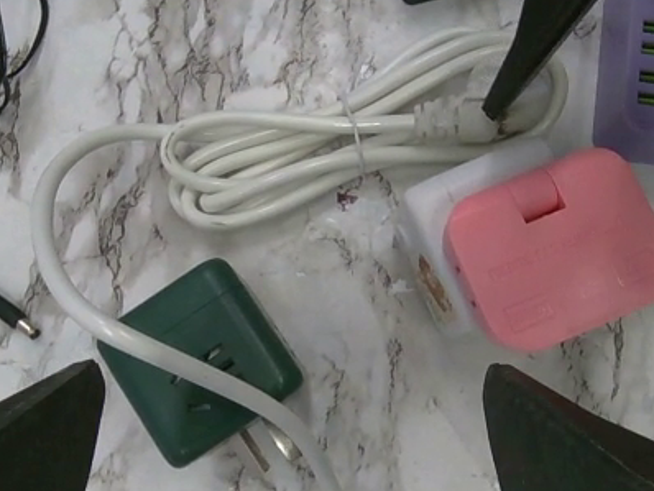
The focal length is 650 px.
Operator: Fingertips to the pink adapter, what's the distance (inches)? Roughly is fine. Answer in JSON.
Robot: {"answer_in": 4}
